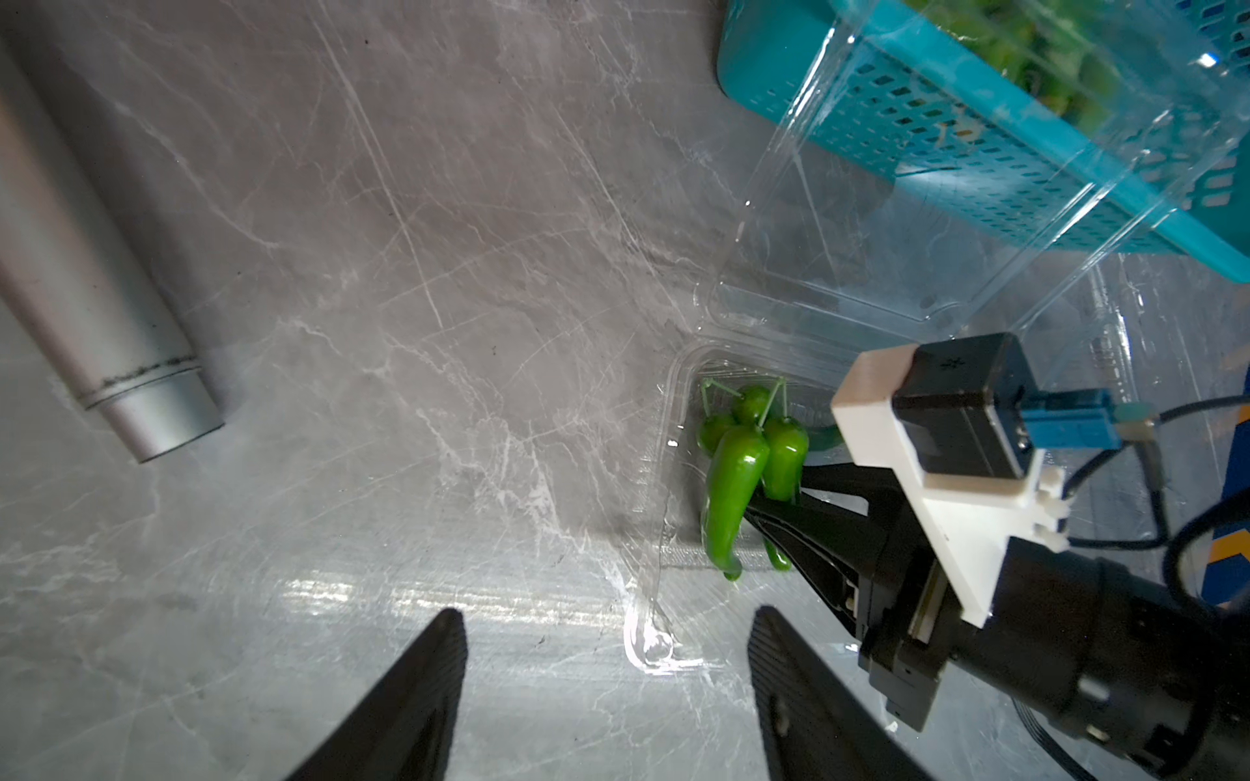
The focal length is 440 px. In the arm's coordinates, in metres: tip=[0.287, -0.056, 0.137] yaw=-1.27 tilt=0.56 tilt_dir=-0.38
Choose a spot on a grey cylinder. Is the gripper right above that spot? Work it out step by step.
Grey cylinder: at (102, 324)
Going straight down, the gripper lands at: (518, 486)
Error right in the image ≈ -0.129 m
Error up in the image ≈ 0.066 m
Image right, in the arm's axes = (cos(yaw), sin(yaw)) = (cos(-1.27), sin(-1.27)) = (0.296, -0.955)
Image up, in the arm's axes = (-sin(yaw), cos(yaw)) = (0.955, 0.296)
Move = error right × image right + error up × image up = -0.129 × (0.296, -0.955) + 0.066 × (0.955, 0.296) = (0.025, 0.143) m
Target = tip + move = (0.287, -0.056) + (0.025, 0.143) = (0.312, 0.087) m
Length of the move = √(0.025² + 0.143²) = 0.145 m
Lined up (within 0.02 m)? 0.145 ≥ 0.02, so no
